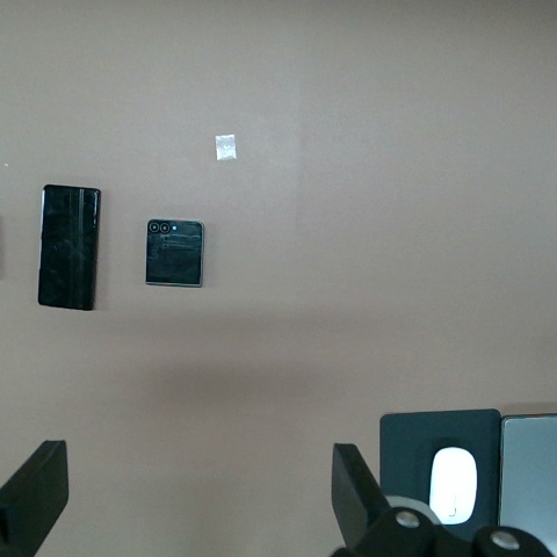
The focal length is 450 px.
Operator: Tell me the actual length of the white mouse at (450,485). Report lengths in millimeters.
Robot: Estimated 110 mm.
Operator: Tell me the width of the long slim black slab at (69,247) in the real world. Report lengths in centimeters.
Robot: Approximately 7.2 cm.
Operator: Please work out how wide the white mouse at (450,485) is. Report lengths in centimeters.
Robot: 6.1 cm wide.
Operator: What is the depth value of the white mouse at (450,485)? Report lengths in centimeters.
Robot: I'd say 59.8 cm.
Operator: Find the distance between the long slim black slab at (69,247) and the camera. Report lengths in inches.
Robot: It's about 22.5 in away.
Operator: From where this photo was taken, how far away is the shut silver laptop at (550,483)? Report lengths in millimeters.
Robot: Maybe 597 mm.
